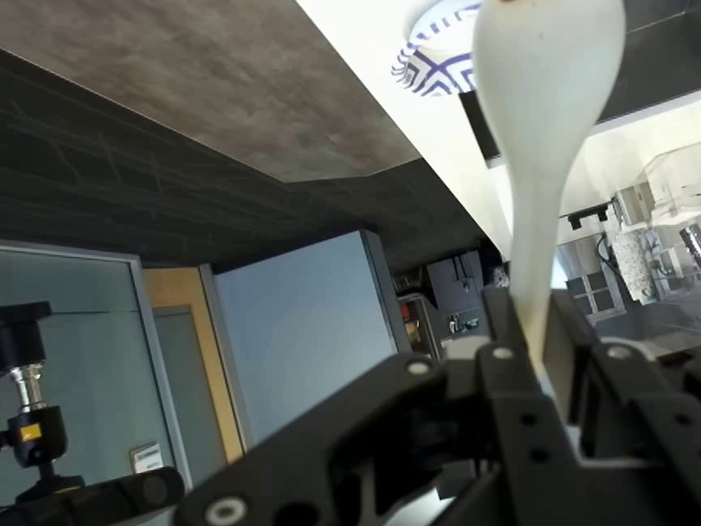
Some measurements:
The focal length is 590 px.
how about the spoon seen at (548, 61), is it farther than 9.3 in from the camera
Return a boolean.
false
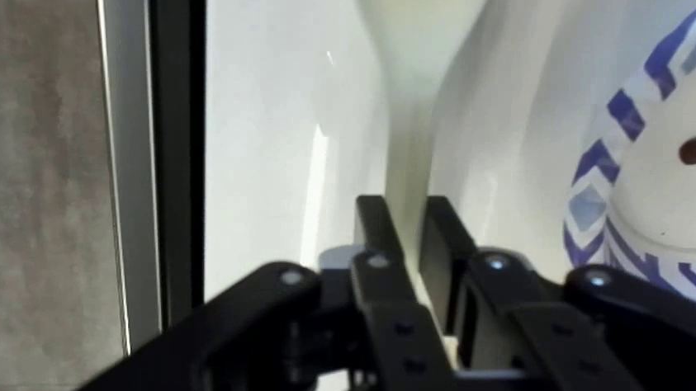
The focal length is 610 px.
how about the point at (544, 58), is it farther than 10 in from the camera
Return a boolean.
false
